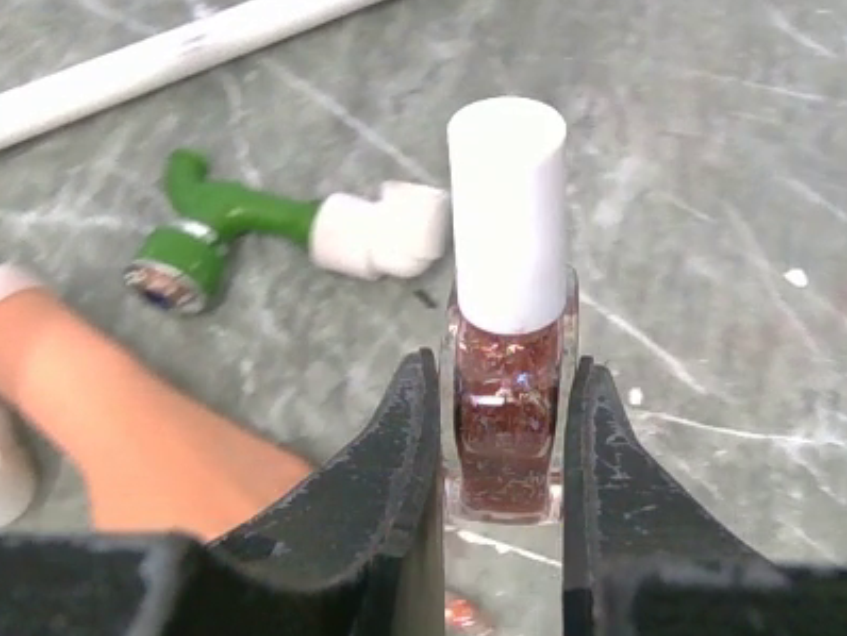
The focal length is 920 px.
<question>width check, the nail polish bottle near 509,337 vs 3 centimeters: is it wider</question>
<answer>No.</answer>
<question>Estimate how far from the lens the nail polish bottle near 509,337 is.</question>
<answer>Around 5.1 inches.</answer>
